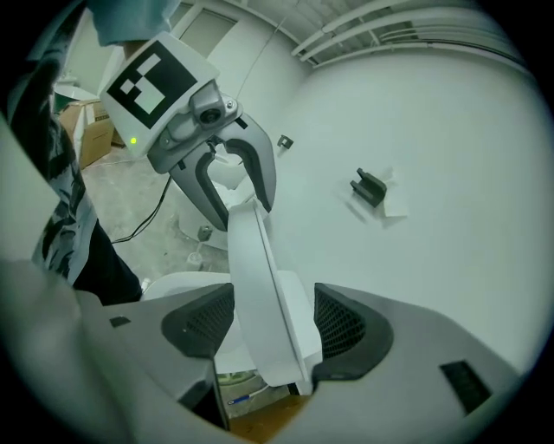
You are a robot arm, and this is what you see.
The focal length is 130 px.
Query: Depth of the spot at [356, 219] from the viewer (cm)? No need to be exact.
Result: approx. 60 cm
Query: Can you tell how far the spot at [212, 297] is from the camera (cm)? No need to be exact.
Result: approx. 7 cm
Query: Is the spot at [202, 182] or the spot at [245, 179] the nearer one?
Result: the spot at [202, 182]
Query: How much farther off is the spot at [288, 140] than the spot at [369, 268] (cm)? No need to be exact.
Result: approx. 79 cm
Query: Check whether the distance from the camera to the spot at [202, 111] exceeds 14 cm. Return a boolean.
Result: false
